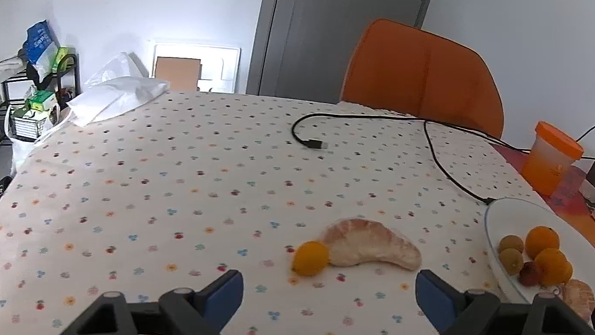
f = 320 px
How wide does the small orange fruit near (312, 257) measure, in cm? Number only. 2.6
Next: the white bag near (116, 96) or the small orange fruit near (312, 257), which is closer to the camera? small orange fruit
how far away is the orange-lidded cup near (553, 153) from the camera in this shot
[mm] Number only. 448
